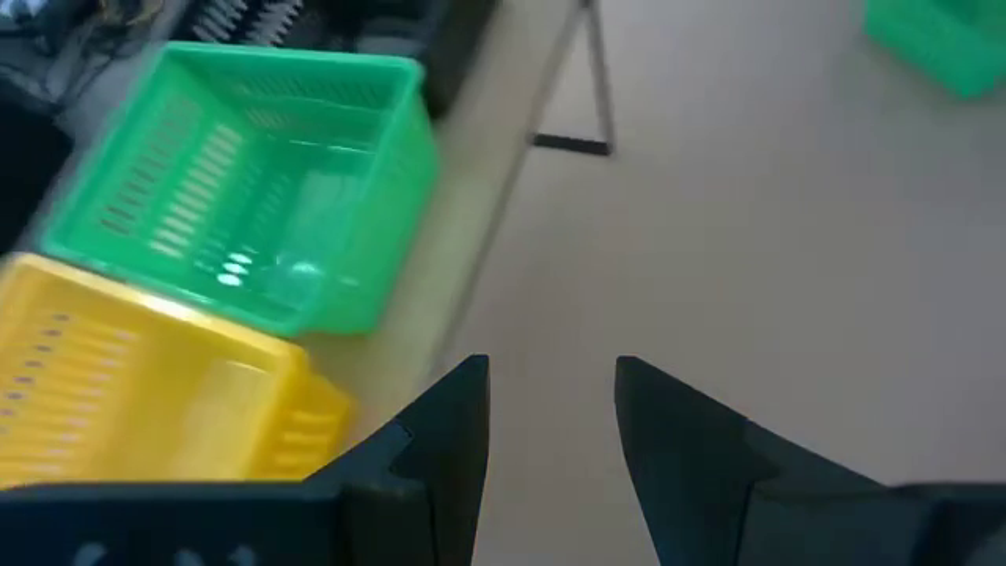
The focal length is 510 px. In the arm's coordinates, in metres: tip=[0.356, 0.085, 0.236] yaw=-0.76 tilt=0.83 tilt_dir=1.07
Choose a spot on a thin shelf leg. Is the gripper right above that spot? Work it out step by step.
Thin shelf leg: at (598, 79)
Going straight down, the gripper lands at: (627, 475)
Gap right in the picture ≈ 0.008 m, after correcting for the viewing angle (in raw pixels, the point is left of the landing spot)
Gap up in the picture ≈ 0.298 m
Picture right, in the arm's axes = (cos(yaw), sin(yaw)) = (cos(-0.76), sin(-0.76)) = (0.725, -0.689)
Picture up, in the arm's axes = (-sin(yaw), cos(yaw)) = (0.689, 0.725)
Move = gap right * picture right + gap up * picture up = 0.008 * (0.725, -0.689) + 0.298 * (0.689, 0.725) = (0.211, 0.211) m
New position = tip + move = (0.356, 0.085) + (0.211, 0.211) = (0.567, 0.296) m
Distance to move = sqrt(0.211^2 + 0.211^2) = 0.298 m
Lined up (within 0.02 m)? 0.298 >= 0.02, so no
